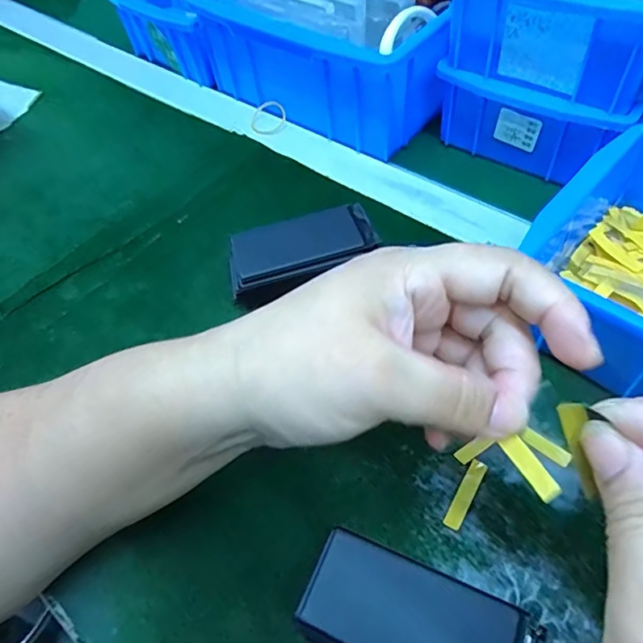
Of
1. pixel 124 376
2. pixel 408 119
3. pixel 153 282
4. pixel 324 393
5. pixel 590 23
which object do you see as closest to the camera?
pixel 324 393

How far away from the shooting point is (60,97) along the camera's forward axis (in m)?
0.512

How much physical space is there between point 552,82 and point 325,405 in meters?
0.276

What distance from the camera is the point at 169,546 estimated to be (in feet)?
0.787

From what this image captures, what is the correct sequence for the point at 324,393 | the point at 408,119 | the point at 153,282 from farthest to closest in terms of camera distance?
1. the point at 408,119
2. the point at 153,282
3. the point at 324,393

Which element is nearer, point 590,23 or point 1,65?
point 590,23

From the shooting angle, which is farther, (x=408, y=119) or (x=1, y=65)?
(x=1, y=65)

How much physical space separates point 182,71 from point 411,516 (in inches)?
17.93

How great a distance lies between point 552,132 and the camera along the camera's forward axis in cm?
33.9

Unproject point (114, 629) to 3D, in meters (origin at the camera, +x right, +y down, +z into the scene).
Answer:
(-0.089, 0.132, 0.219)

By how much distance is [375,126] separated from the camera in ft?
1.239

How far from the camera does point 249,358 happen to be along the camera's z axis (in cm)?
16.0

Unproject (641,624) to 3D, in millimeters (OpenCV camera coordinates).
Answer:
(68, 65, 109)

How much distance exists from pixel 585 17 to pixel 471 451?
24.1 centimetres

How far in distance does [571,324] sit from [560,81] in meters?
0.225

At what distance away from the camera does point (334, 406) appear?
15.1 centimetres

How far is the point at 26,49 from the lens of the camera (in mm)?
558

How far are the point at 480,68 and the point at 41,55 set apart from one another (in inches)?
18.82

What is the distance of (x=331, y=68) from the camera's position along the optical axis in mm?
356

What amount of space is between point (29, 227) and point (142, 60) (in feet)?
0.803

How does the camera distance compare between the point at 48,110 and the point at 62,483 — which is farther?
the point at 48,110

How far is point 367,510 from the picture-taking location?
240 mm

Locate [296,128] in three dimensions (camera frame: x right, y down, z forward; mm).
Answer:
(-21, -161, 426)
